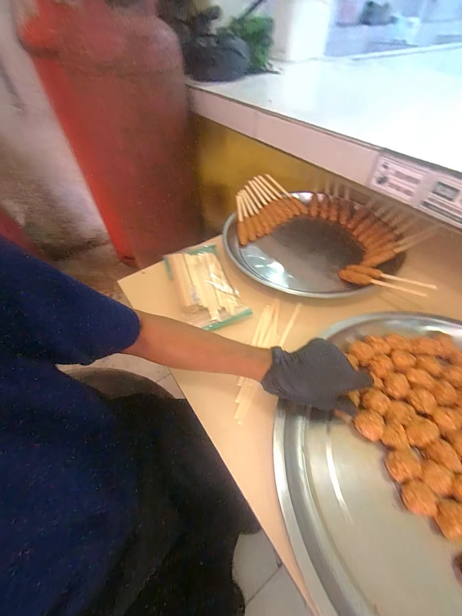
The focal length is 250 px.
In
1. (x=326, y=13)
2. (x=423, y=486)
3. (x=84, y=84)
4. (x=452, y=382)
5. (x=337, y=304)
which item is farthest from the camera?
(x=326, y=13)

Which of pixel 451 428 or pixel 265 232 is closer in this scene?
pixel 451 428

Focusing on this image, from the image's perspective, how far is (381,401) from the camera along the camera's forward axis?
37.3 centimetres

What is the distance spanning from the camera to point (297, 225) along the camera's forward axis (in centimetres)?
72.4

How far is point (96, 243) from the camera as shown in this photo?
1718mm

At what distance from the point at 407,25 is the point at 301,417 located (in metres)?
2.600

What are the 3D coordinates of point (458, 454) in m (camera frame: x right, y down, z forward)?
(0.298, 0.193, 0.329)

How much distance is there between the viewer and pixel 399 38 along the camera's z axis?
1732 mm

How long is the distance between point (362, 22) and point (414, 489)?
2836 millimetres

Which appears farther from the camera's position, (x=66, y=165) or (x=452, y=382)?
(x=66, y=165)

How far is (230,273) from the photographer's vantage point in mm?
619

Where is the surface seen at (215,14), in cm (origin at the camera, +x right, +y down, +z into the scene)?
(-5.9, -111.2, 95.0)

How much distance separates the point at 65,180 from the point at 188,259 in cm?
128.7

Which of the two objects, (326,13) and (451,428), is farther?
(326,13)

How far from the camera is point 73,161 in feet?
4.436

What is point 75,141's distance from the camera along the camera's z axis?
4.168 ft

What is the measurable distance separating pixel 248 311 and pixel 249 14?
3.829 ft

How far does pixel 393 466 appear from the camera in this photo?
327 mm

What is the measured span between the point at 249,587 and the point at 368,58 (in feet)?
7.810

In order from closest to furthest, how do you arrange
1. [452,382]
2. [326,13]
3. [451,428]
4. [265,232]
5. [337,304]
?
[451,428] < [452,382] < [337,304] < [265,232] < [326,13]

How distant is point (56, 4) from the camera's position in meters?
0.844

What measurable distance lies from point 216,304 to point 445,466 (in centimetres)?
42.6

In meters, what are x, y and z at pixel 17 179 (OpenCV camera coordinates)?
(-1.114, -0.671, 1.311)
